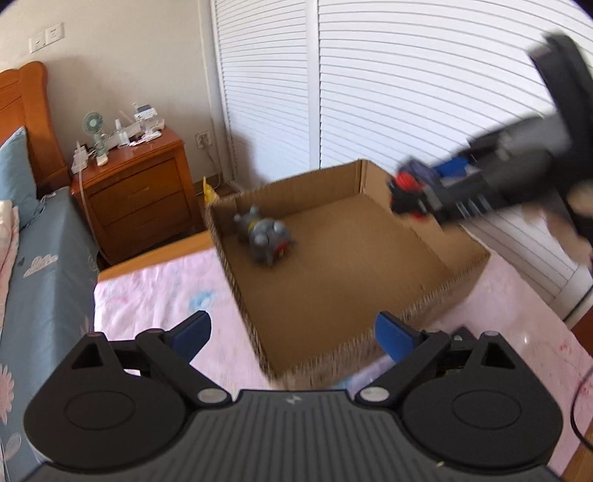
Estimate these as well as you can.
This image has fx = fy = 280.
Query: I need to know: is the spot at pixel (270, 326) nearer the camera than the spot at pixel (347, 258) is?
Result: yep
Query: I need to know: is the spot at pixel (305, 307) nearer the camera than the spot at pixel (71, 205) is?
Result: yep
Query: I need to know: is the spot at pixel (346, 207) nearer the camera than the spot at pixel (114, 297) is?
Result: nope
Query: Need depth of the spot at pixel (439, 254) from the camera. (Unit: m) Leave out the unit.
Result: 0.317
